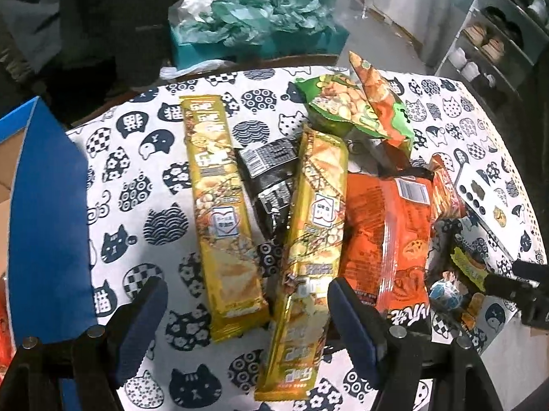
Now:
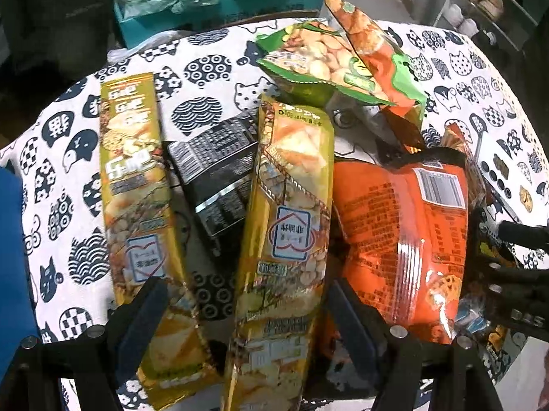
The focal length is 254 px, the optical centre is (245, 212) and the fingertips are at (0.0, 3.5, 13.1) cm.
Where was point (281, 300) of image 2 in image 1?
[316, 251]
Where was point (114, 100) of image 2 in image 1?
[196, 111]
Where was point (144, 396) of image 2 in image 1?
[200, 336]
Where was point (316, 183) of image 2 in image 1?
[337, 182]
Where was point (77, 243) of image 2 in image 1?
[155, 213]
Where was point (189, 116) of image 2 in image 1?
[245, 133]
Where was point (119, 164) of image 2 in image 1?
[205, 157]
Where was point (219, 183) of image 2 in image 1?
[276, 179]
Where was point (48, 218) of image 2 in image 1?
[120, 194]
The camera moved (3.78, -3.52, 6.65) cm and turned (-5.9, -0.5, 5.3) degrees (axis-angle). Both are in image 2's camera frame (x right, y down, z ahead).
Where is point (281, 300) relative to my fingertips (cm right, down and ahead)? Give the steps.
Same point in image 1: (316, 251)
Lens distortion: small
With the camera's turn undone = (316, 251) rotated by (5.9, 0.5, -5.3) degrees = (320, 218)
Parallax in y = 218 - 300 = -82 px
Pixels from centre = 218 - 212 = 6 px
Depth = (focal length * move down - pixels from centre * move ahead) / parallax = (254 * (-3.52) - 6 * 6.65) / (-82) = (-894.08 - 39.9) / (-82) = -933.98 / (-82) = 11.4 cm
Right of the camera ≈ 1.7 cm
Down from the camera ≈ 4.2 cm
Offset = (right, down, depth) - fingertips = (1.7, 4.2, 11.4) - (0.0, 3.5, 13.1) = (1.7, 0.7, -1.7) cm
Between the fingers? yes
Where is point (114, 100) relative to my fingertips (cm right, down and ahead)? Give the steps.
Same point in image 1: (196, 111)
Lens distortion: too large to triangulate
Depth by eye ≈ 15.0 cm
Right of the camera ≈ -9.3 cm
Down from the camera ≈ -7.9 cm
Offset = (right, down, depth) - fingertips = (-9.3, -7.9, 15.0) - (0.0, 3.5, 13.1) = (-9.3, -11.4, 1.9) cm
Between the fingers? no
